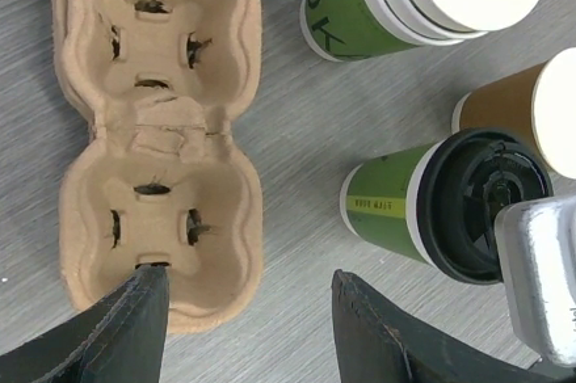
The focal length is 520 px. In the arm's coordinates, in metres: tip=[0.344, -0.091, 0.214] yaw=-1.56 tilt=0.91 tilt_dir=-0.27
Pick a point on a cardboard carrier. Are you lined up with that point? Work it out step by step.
Cardboard carrier: at (158, 4)
Spot straight below the gripper: (156, 241)
Gap right in the image ≈ 0.000 m
Gap up in the image ≈ 0.138 m
Image right, in the arm's axes = (cos(yaw), sin(yaw)) = (cos(-1.56), sin(-1.56)) = (0.011, -1.000)
Image up, in the arm's axes = (-sin(yaw), cos(yaw)) = (1.000, 0.011)
Move = gap right · image right + gap up · image up = 0.000 · (0.011, -1.000) + 0.138 · (1.000, 0.011) = (0.138, 0.002) m
Goal = tip + move = (0.344, -0.091) + (0.138, 0.002) = (0.482, -0.089) m
Distance to move = √(0.138² + 0.002²) = 0.138 m
Lined up (within 0.02 m)? 0.138 ≥ 0.02, so no
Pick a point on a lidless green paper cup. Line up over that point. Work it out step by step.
Lidless green paper cup: at (341, 28)
Spot straight below the gripper: (156, 241)
Gap right in the image ≈ 0.109 m
Gap up in the image ≈ 0.131 m
Image right, in the arm's axes = (cos(yaw), sin(yaw)) = (cos(-1.56), sin(-1.56)) = (0.011, -1.000)
Image up, in the arm's axes = (-sin(yaw), cos(yaw)) = (1.000, 0.011)
Move = gap right · image right + gap up · image up = 0.109 · (0.011, -1.000) + 0.131 · (1.000, 0.011) = (0.132, -0.108) m
Goal = tip + move = (0.344, -0.091) + (0.132, -0.108) = (0.476, -0.199) m
Distance to move = √(0.132² + (-0.108)²) = 0.171 m
Already lined up (within 0.02 m)? 0.171 ≥ 0.02, so no
